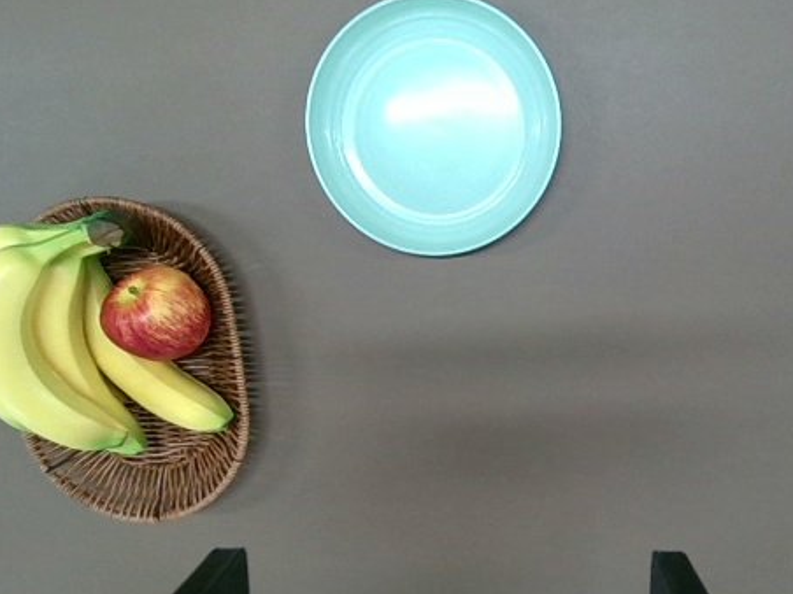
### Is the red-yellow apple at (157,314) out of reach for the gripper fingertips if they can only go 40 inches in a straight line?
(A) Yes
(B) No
B

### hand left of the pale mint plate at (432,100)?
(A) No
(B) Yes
A

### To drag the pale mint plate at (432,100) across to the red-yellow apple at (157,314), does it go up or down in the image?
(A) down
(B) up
A

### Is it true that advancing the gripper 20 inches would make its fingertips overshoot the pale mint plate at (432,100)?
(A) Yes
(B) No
A

